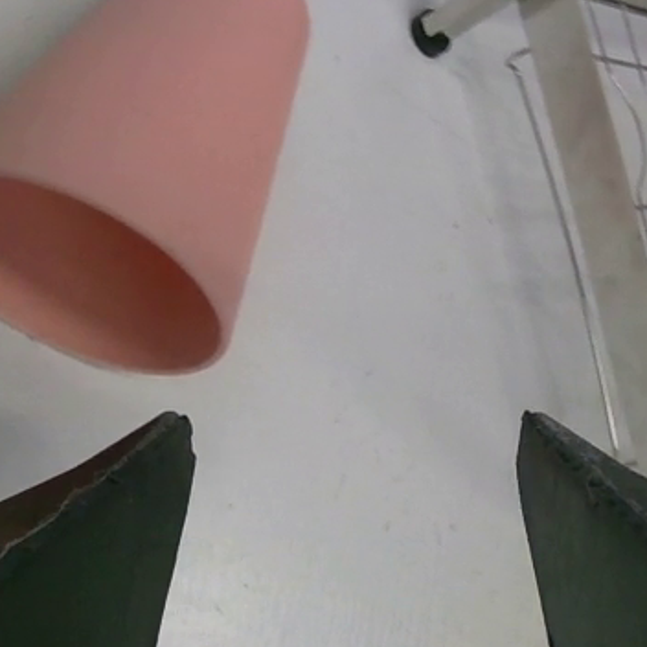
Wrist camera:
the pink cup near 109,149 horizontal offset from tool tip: 5.7 centimetres to the left.
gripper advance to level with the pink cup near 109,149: 5.5 centimetres.
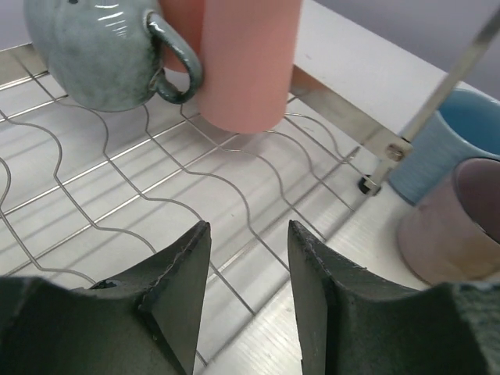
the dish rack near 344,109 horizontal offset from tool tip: 8.3 centimetres to the right.
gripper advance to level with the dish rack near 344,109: 15.5 centimetres.
